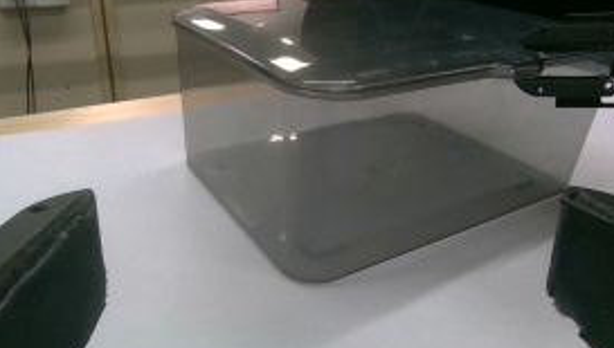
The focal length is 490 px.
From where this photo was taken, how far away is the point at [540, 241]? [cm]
28.6 centimetres.
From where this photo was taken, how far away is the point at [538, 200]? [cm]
32.2 centimetres.
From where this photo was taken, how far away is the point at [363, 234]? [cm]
23.9 centimetres.
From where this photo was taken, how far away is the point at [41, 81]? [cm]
132.6 centimetres.
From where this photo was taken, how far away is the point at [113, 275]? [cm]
23.5 centimetres.
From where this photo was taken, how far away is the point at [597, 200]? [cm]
8.7 centimetres.
